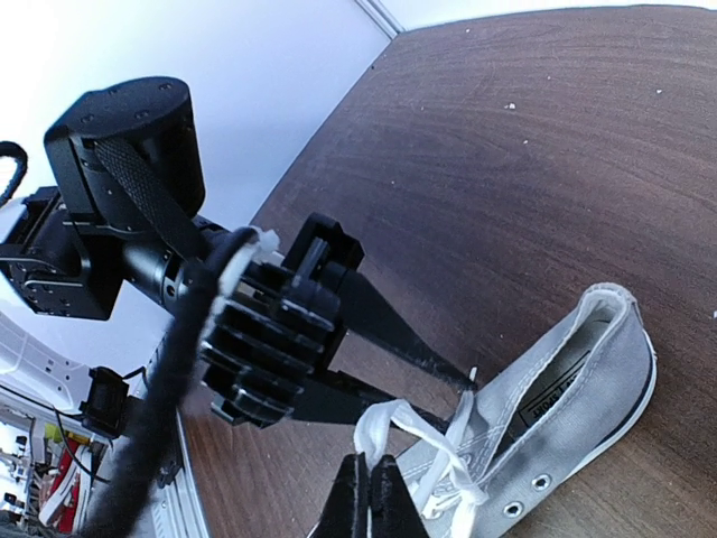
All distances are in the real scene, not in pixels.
<question>Estimate the distance that separates the point at (45, 261) and the point at (77, 119). Answer in a sentence.</question>
<answer>That's roughly 8.9 cm.</answer>
<question>distance from camera to the point at (406, 93)? Tell me briefly.</question>
<answer>Looks like 46.3 cm.</answer>
<question>how far apart the point at (669, 353) and the point at (633, 244)
Tell me briefly.</question>
<answer>Best guess: 7.0 cm.</answer>
<question>Distance of the point at (45, 261) from the lens? Answer in a sentence.</question>
<answer>Its depth is about 15.7 cm.</answer>
<question>How far does the camera sit from the point at (77, 119)? Answer in a sentence.</question>
<answer>The depth is 11.8 cm.</answer>
